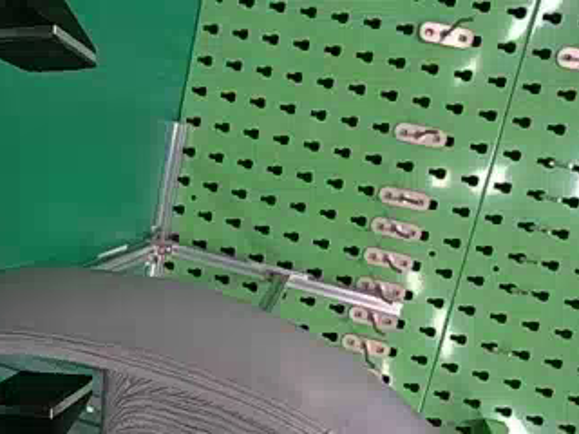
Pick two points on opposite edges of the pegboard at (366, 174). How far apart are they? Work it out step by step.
True size ≈ 45.7 cm
Edge pixels: (196, 127), (477, 206)
Apparent size = √((477 - 196)² + (206 - 127)²) = 292 px
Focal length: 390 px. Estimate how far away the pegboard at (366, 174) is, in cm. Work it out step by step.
Depth = focal length × true size / apparent size = 390 × 45.7 / 292 = 61.0 cm
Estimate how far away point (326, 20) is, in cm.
59.1
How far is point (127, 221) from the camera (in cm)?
56.0
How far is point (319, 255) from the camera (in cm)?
63.3
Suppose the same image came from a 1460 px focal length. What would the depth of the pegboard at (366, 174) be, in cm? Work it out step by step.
Depth = focal length × true size / apparent size = 1460 × 45.7 / 292 = 228.5 cm
